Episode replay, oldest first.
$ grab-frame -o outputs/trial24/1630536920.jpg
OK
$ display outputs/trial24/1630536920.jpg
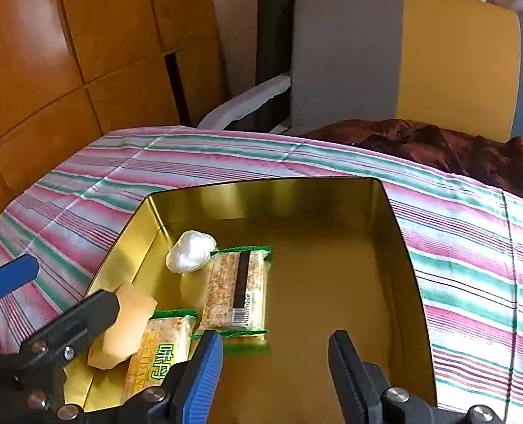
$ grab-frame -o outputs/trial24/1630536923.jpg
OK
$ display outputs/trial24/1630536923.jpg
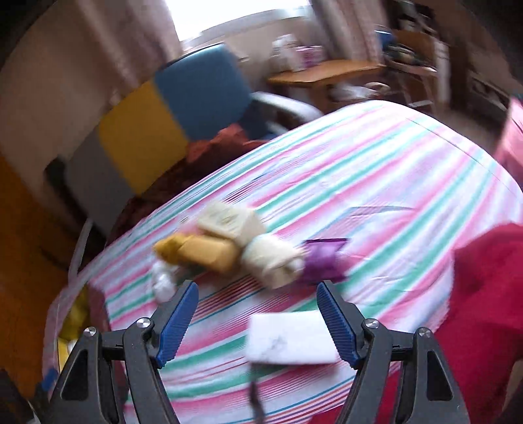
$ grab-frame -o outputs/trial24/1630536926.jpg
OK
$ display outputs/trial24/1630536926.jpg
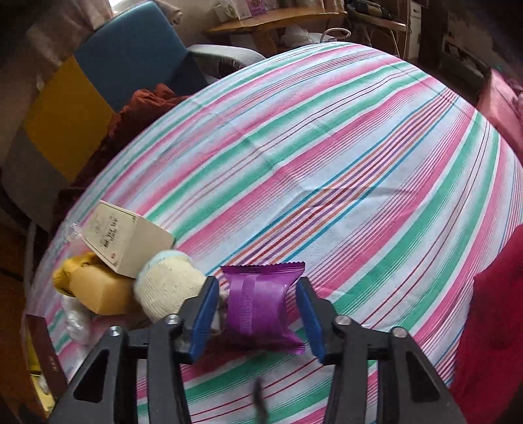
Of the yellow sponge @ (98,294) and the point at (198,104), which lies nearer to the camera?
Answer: the yellow sponge @ (98,294)
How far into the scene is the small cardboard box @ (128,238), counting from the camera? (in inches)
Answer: 5 inches
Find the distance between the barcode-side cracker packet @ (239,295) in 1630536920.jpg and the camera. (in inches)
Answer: 10 inches
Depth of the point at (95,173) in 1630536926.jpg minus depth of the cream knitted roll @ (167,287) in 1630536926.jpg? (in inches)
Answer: 15 inches
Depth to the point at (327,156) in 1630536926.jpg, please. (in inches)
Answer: 7 inches
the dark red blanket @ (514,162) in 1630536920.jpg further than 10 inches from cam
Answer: yes
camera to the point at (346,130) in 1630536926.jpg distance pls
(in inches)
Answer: 7 inches
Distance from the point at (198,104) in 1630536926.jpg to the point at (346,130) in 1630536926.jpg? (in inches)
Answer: 9 inches
